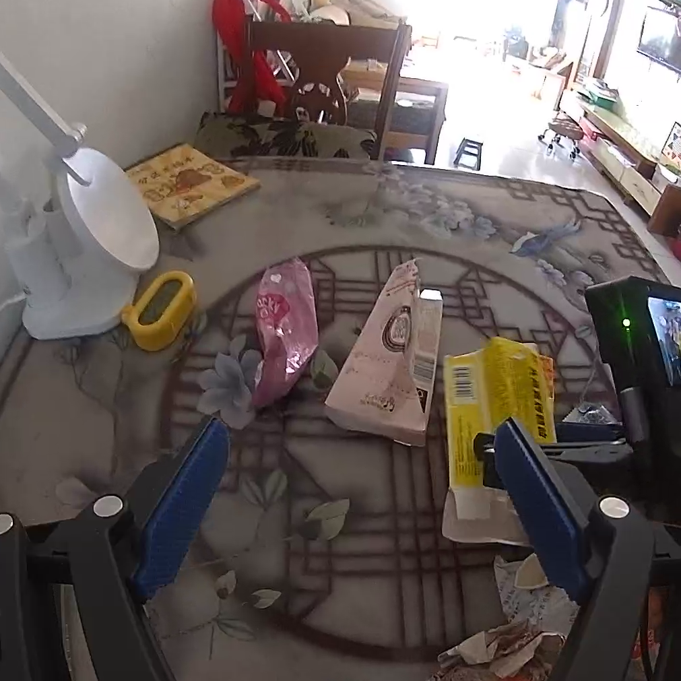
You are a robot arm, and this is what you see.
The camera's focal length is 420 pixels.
**Question:** Which has the larger distance to the camera, the pink plastic wrapper or the pink carton @ (382,393)?
**Answer:** Comparing how far the pink plastic wrapper and the pink carton @ (382,393) are from the camera, the farther is the pink plastic wrapper.

**Question:** Am I right that the pink plastic wrapper is wider than 7.4 cm? (Y/N)
**Answer:** N

**Question:** Based on this photo, what's the distance between the pink plastic wrapper @ (285,296) and the pink carton @ (382,393) (cm)?
**Answer:** The straight-line distance between the pink plastic wrapper @ (285,296) and the pink carton @ (382,393) is 13.9 cm.

